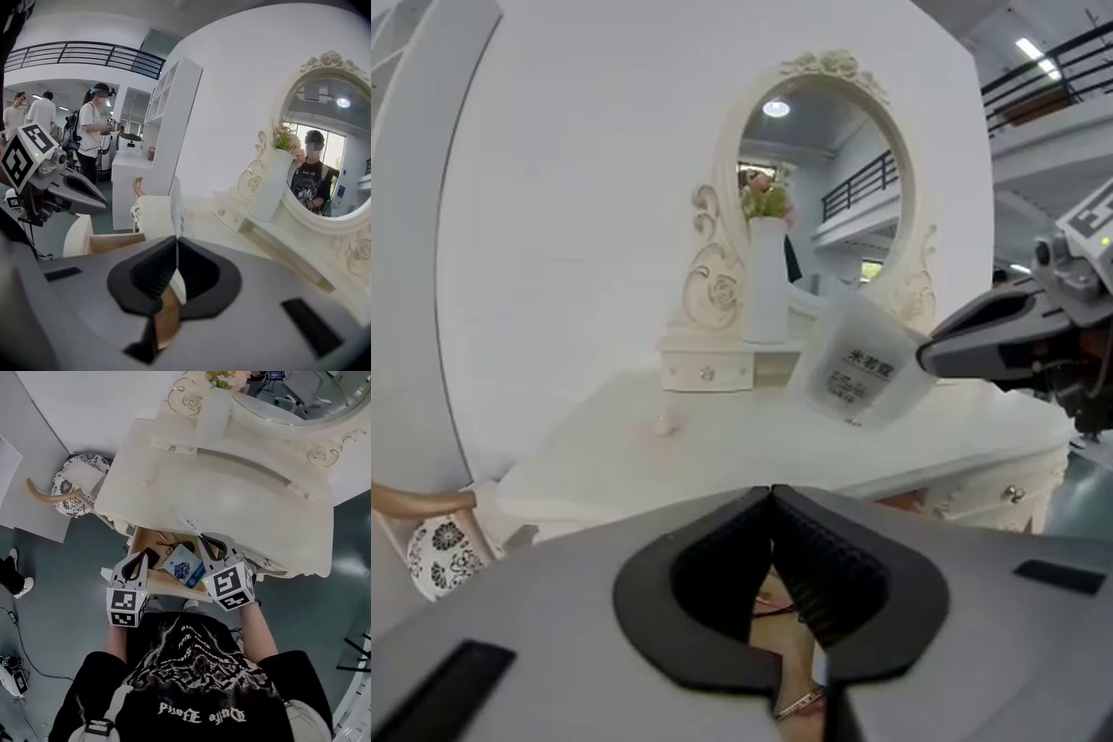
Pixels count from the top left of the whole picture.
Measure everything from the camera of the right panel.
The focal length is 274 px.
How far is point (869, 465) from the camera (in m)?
0.297
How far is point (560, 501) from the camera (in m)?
0.199
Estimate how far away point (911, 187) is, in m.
0.621
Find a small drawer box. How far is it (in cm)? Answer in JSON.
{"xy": [706, 369], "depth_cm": 48.5}
